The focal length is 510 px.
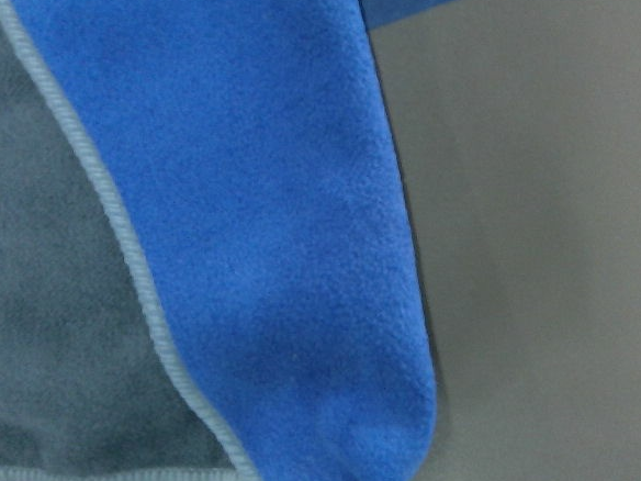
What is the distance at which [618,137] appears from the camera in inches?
6.08

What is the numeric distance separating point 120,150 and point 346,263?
80mm

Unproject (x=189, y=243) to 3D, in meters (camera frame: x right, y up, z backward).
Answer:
(-0.041, -0.001, -0.159)

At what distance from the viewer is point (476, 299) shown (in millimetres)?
162

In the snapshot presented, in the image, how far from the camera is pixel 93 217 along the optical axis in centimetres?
17.4

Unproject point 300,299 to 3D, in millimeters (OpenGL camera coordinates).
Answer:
(-6, -18, -151)

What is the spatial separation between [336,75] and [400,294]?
6.9 centimetres

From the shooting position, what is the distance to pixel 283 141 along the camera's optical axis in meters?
0.159

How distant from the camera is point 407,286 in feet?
0.486

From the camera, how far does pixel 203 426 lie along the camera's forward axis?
173 millimetres

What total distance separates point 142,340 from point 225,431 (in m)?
0.043

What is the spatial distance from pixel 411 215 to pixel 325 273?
0.114ft

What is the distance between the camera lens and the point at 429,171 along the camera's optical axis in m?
0.161

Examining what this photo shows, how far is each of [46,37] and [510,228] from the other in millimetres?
158

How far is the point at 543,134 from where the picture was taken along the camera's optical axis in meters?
0.157

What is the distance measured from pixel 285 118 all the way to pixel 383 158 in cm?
3.3

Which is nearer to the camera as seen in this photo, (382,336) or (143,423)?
(382,336)

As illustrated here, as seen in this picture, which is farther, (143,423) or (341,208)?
(143,423)

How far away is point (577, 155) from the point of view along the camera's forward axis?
0.512ft

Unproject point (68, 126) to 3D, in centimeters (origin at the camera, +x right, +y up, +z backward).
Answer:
(-7.9, 3.6, -16.1)
